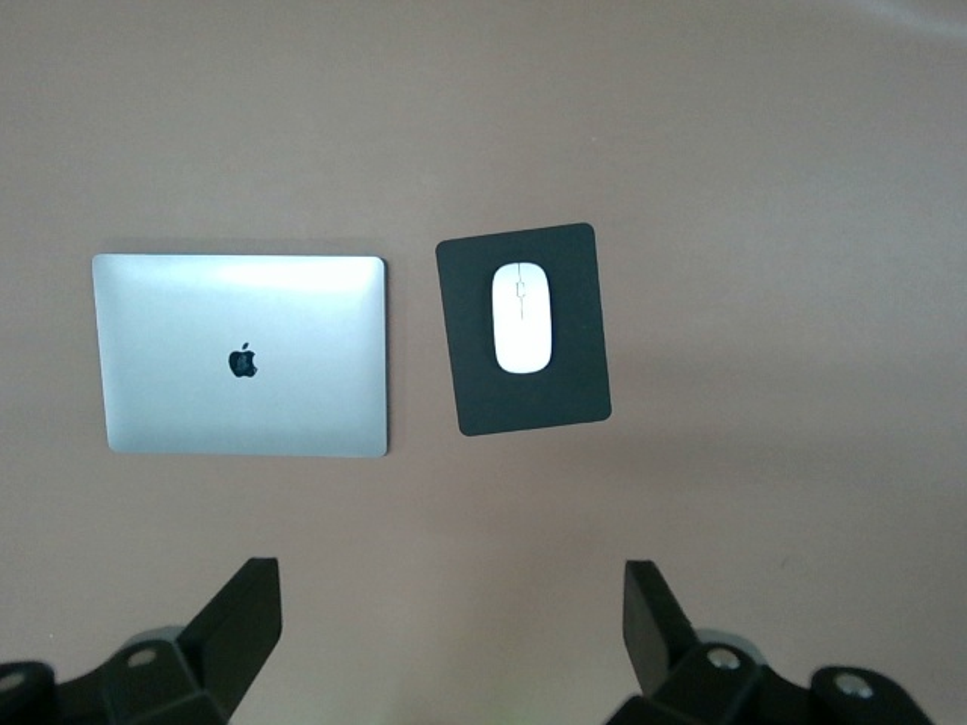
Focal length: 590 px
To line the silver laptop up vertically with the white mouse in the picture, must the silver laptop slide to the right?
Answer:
Yes.
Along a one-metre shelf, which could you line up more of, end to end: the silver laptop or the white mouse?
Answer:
The white mouse.
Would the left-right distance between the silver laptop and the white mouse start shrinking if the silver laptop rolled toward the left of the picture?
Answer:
No.
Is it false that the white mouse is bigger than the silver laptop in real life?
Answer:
Yes.
